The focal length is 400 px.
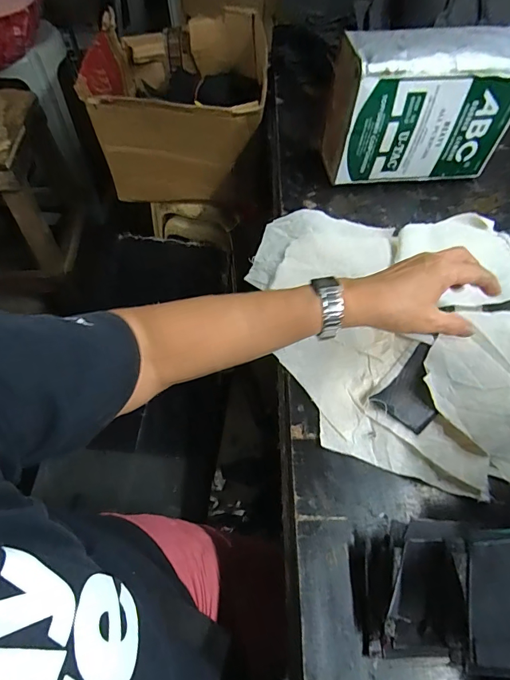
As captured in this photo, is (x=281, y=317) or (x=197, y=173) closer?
(x=281, y=317)

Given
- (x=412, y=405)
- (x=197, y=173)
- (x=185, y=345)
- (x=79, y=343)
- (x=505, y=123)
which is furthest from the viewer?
(x=197, y=173)

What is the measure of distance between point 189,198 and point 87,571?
0.896 metres

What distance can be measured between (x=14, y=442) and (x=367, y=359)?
1.204 ft

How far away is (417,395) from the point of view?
0.434 meters

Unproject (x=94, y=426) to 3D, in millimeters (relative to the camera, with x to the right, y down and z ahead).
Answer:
(-125, 68, 298)

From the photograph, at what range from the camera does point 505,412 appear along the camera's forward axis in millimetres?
399

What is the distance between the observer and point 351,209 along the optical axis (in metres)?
0.637

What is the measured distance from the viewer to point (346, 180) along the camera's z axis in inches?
25.35

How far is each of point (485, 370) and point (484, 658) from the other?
0.870ft

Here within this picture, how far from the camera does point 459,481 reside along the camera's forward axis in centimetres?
39.1

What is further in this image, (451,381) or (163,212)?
(163,212)

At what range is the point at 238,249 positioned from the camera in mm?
1140

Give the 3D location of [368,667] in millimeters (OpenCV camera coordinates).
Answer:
(94, 272, 301)

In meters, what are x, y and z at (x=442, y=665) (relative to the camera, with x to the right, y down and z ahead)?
(0.155, 0.270, 0.303)

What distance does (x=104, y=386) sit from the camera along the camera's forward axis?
0.285 metres

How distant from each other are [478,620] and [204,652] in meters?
0.238

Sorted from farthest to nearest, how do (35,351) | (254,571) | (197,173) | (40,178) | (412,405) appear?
(40,178), (197,173), (254,571), (412,405), (35,351)

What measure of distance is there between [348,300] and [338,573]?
249 mm

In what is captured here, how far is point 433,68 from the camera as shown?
1.790 feet

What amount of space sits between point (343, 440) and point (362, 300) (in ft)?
0.481

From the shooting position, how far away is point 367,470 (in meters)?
0.403

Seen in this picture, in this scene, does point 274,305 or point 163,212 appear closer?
point 274,305
